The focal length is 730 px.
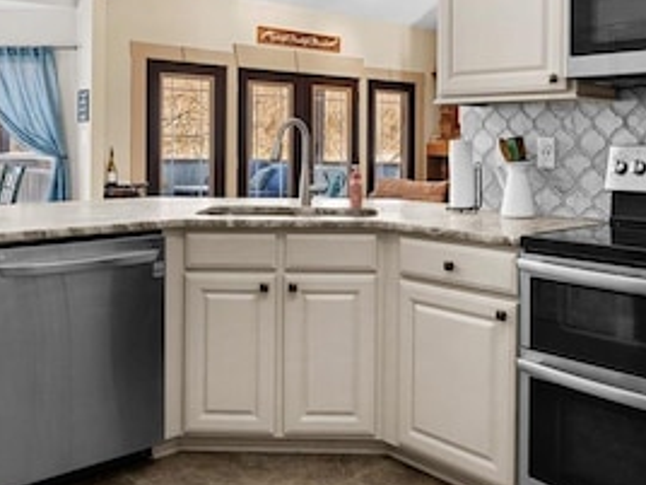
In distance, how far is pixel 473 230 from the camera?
2.37 m

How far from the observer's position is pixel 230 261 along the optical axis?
272 centimetres

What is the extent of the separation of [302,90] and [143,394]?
16.7ft

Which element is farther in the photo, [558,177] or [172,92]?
[172,92]

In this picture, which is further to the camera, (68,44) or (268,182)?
(268,182)

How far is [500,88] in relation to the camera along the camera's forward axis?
2613 millimetres

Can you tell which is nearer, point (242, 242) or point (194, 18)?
point (242, 242)

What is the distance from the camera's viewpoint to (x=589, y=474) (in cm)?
211

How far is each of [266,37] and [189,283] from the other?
4693mm

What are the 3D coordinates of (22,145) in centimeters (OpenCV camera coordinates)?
(-258, -85, 630)

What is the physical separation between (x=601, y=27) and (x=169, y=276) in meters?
1.73

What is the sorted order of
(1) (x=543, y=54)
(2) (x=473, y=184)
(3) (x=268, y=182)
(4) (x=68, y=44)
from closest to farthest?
(1) (x=543, y=54) → (2) (x=473, y=184) → (4) (x=68, y=44) → (3) (x=268, y=182)

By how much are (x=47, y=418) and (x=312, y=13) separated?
562 cm

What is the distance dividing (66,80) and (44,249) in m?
4.22

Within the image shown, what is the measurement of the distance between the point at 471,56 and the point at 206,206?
1.26m

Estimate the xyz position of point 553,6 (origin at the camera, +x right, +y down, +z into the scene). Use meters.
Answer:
(0.80, -0.83, 2.44)

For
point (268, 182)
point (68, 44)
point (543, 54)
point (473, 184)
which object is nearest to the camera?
point (543, 54)

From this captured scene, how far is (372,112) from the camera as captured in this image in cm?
803

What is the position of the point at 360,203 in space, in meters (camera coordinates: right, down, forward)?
(0.15, -0.17, 3.00)

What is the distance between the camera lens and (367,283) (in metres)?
2.70

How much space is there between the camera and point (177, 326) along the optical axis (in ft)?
9.05

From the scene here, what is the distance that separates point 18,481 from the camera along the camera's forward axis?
2478 millimetres

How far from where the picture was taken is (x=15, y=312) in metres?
2.37
